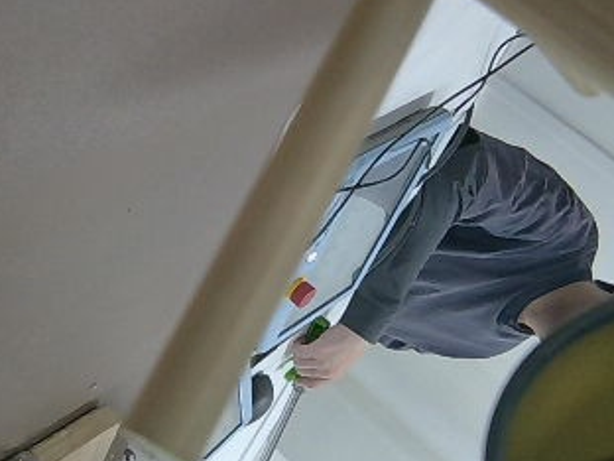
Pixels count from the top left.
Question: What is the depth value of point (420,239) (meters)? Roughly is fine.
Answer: about 1.28 m

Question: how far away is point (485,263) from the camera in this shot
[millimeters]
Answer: about 1514 mm

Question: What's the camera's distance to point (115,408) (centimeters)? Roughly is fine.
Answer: about 57 cm

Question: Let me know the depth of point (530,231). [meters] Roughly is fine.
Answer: about 1.45 m

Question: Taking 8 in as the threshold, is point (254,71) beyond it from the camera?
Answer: yes

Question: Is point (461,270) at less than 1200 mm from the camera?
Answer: no

